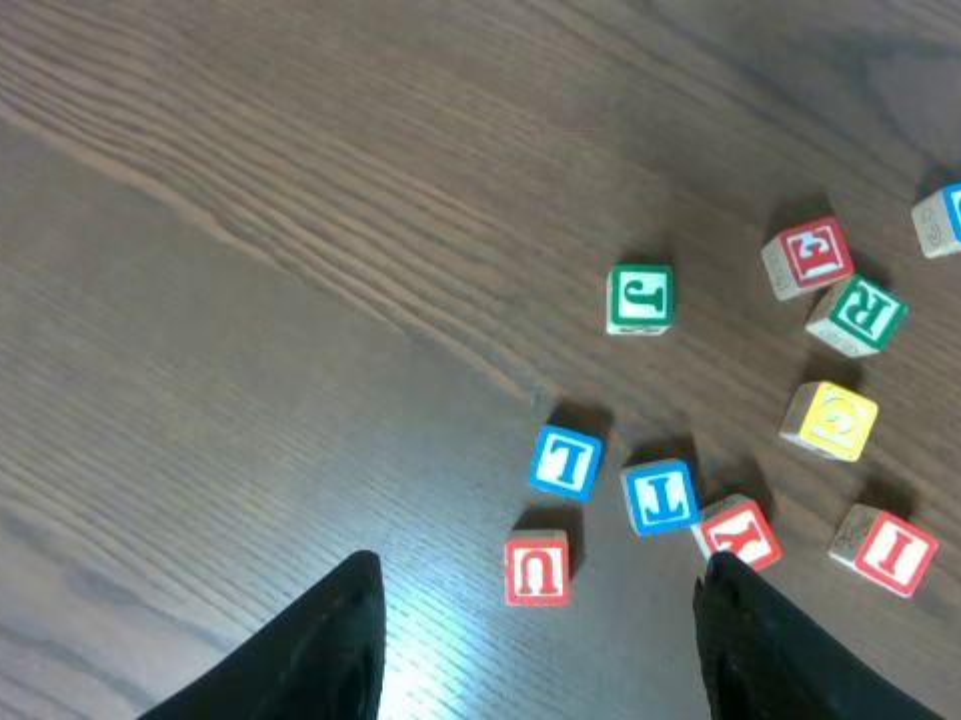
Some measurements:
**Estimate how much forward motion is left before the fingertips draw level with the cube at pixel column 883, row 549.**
6.4 in

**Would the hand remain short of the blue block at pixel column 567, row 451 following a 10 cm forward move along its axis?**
Yep

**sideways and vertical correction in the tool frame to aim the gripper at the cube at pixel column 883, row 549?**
6.5 in right / 5.5 in down

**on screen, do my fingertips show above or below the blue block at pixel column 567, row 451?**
Below

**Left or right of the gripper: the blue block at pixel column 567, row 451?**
Right

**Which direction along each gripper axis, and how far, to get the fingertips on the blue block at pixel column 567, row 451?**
0.6 in right / 4.1 in down / 7.5 in forward

